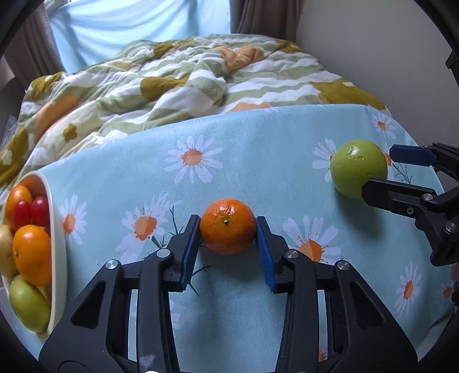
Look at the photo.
Operator: If a visual-servo error is the apple's pixel position minus the small orange at (227, 226)'s, does the x part of that error point right or left?
Robot: right
Operator: If this image were shown on a transparent display and viewed from its back, is the small orange at (227, 226) to the right or left of the apple?
Robot: right
